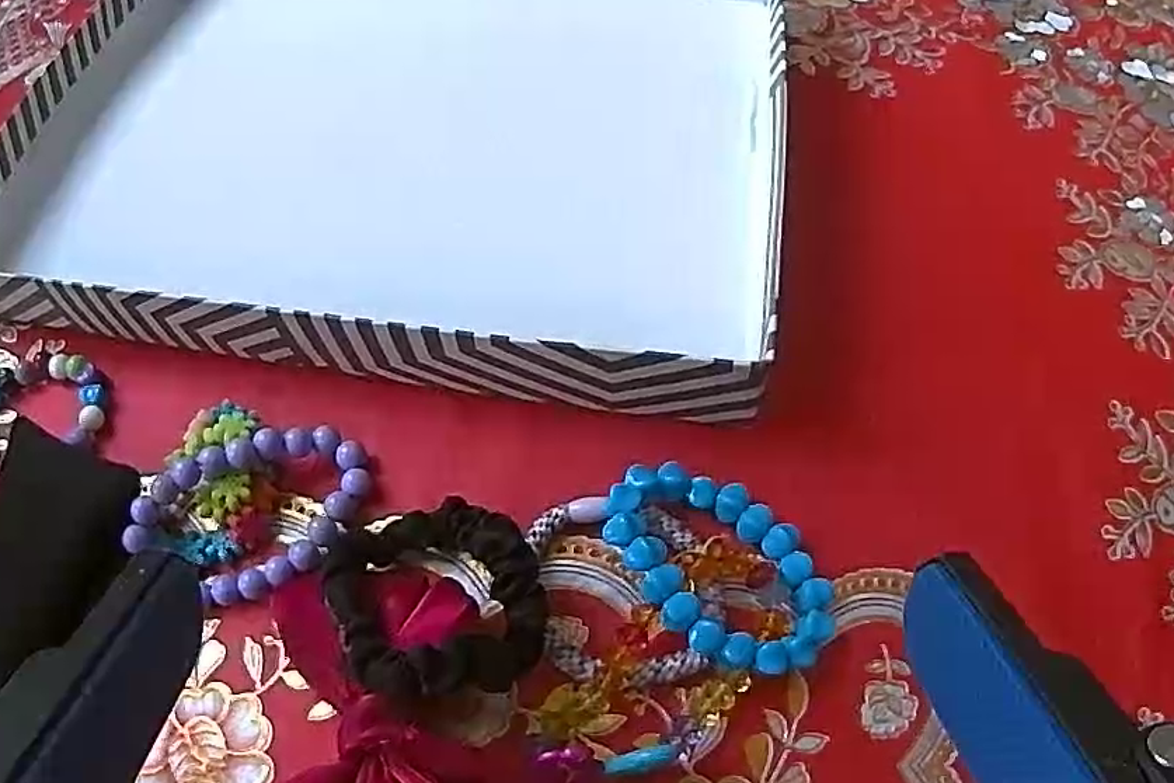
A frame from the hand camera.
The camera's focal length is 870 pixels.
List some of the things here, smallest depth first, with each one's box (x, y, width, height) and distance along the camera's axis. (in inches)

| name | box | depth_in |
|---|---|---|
| black scrunchie | [323, 498, 224, 206] | 7.8 |
| blue bead bracelet | [602, 462, 234, 214] | 8.6 |

